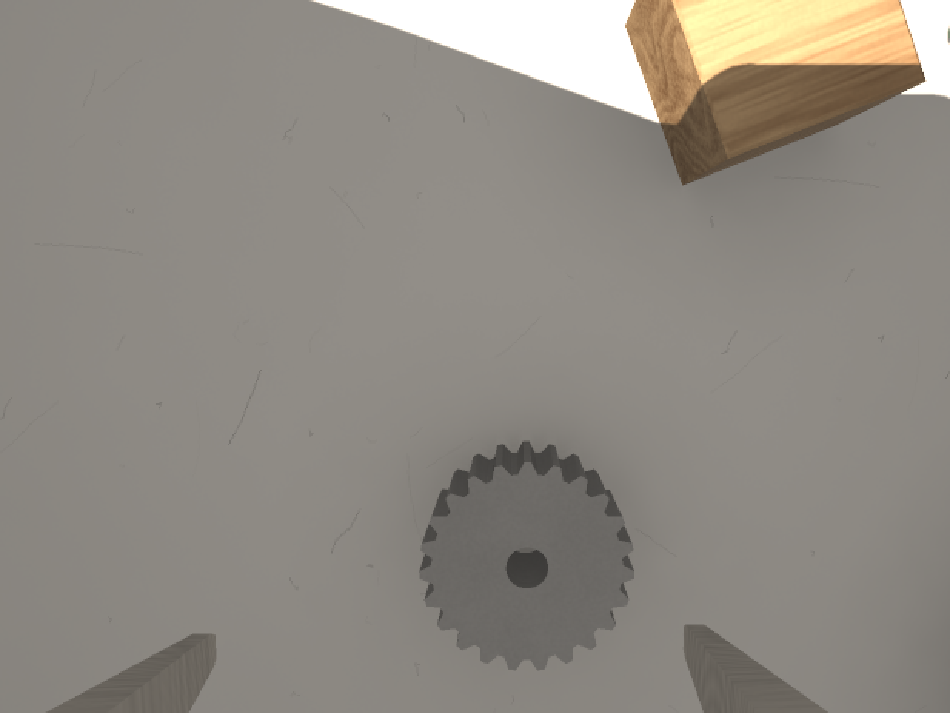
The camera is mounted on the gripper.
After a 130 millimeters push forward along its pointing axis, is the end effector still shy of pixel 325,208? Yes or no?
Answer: No.
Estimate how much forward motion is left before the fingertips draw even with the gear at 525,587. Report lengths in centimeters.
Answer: 3.1 centimeters.
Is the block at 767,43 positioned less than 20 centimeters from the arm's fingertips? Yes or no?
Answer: Yes.
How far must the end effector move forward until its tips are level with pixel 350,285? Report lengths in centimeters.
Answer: 5.2 centimeters.
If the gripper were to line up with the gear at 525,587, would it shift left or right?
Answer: Right.
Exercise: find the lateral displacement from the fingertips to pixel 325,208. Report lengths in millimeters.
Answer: Left by 31 millimeters.
